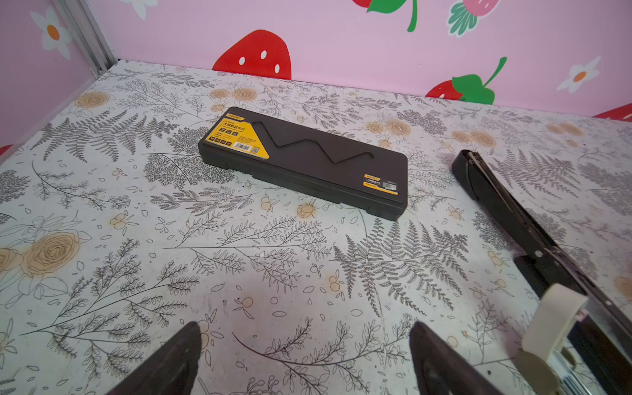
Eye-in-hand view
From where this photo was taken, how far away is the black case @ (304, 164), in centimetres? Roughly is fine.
26 cm
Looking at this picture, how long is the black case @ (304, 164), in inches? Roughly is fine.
10 in
